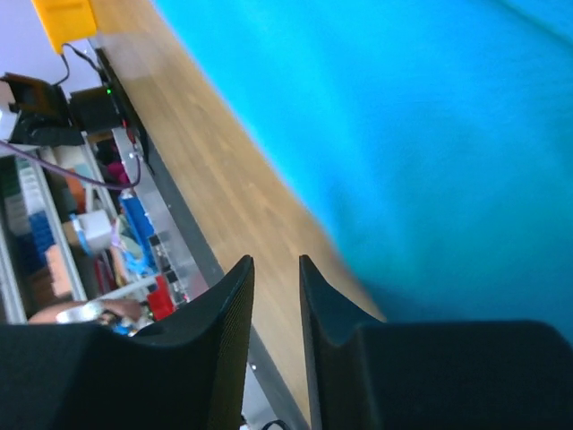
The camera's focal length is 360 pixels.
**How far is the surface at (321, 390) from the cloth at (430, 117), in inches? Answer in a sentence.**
Taking depth into account, the surface at (321, 390) and the cloth at (430, 117) are 2.6 inches apart.

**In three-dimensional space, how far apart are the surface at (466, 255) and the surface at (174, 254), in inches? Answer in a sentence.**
In the real scene, the surface at (466, 255) and the surface at (174, 254) are separated by 28.0 inches, point to point.

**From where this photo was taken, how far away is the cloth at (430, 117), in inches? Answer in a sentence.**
The depth of the cloth at (430, 117) is 3.3 inches.

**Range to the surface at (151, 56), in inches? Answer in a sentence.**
The camera is separated from the surface at (151, 56) by 11.2 inches.

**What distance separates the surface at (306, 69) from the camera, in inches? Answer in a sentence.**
The range from the camera to the surface at (306, 69) is 4.6 inches.

